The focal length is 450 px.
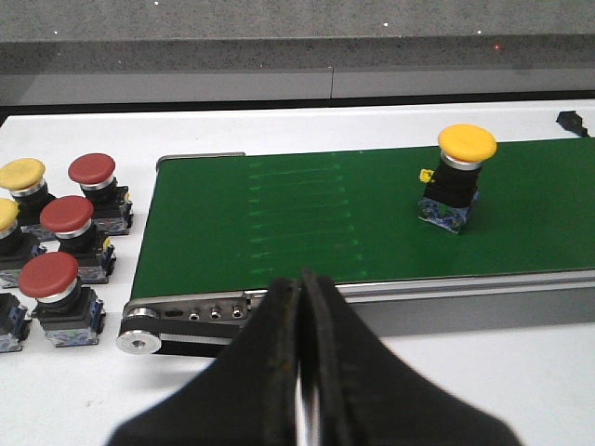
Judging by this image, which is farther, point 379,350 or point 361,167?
point 361,167

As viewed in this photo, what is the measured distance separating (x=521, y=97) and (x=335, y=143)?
274 mm

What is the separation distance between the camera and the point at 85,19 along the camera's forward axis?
1.832ft

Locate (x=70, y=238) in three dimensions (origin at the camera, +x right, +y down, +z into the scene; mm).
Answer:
(-177, 28, 356)

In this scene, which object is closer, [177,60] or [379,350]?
[379,350]

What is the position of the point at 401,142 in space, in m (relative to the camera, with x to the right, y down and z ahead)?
(0.122, -0.071, 0.544)

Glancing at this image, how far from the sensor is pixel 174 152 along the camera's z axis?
52.7 cm

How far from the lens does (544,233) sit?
1.137 ft

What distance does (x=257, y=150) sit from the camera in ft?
1.747

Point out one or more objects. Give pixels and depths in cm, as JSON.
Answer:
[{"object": "yellow button", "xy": [456, 176], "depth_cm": 31.9}]

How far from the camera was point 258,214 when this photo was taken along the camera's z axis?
1.189ft

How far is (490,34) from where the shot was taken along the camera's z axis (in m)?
0.537

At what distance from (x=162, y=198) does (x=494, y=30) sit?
0.431 metres

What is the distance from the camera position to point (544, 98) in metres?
0.617

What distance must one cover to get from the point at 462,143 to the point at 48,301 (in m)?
0.300

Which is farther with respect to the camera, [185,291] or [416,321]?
[416,321]

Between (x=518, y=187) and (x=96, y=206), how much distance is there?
0.366m

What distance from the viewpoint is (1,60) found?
534 millimetres
